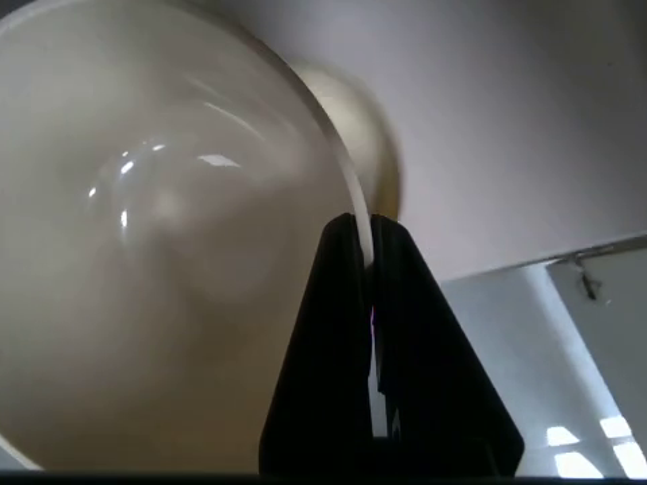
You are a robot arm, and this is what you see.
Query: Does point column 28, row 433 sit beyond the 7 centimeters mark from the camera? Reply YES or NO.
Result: YES
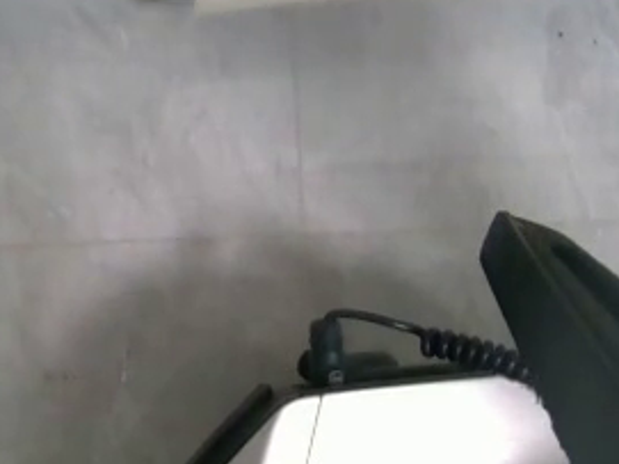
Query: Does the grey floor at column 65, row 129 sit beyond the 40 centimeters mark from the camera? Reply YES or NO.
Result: YES
